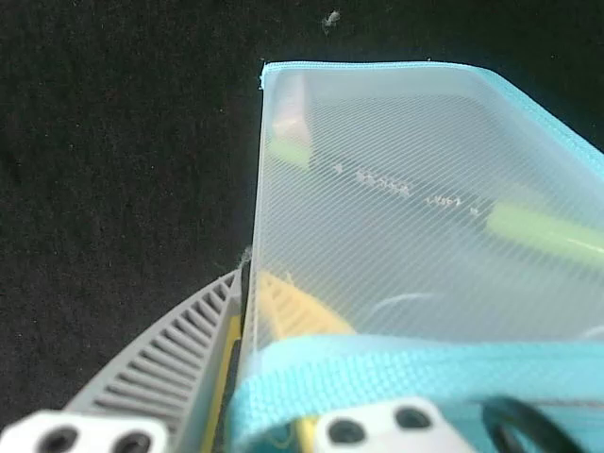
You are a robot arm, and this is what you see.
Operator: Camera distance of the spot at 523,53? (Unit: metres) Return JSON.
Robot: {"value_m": 0.244}
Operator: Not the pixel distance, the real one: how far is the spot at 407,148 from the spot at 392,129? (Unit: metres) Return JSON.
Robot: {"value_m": 0.016}
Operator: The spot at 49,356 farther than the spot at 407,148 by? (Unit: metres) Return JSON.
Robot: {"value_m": 0.036}
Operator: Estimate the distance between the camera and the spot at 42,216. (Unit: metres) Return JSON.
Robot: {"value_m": 0.250}
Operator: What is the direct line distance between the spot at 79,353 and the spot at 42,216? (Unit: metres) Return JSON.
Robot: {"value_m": 0.083}
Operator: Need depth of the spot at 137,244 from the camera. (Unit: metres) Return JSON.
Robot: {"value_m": 0.252}
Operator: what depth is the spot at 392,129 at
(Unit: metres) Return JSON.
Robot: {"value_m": 0.229}
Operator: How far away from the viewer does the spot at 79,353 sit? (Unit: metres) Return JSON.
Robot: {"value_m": 0.255}
